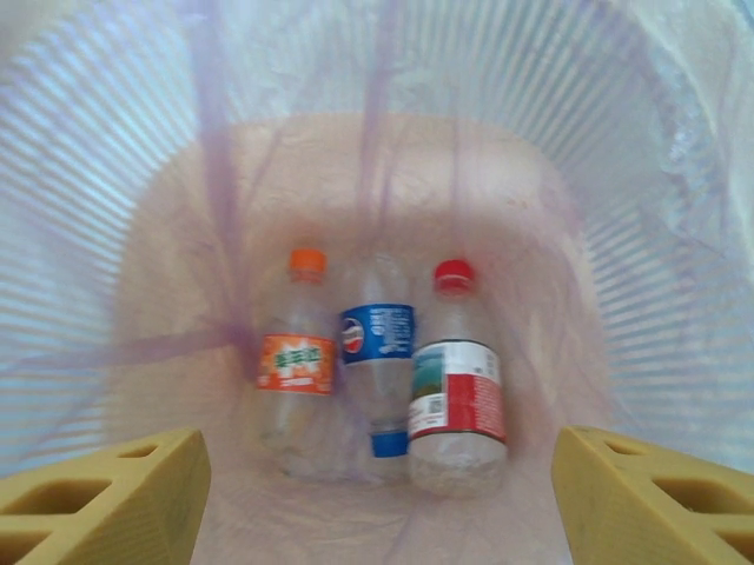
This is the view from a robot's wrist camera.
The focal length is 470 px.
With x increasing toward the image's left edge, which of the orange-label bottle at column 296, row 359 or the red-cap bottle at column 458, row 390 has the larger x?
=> the orange-label bottle
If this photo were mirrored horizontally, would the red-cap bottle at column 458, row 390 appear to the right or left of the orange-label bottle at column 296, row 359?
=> left
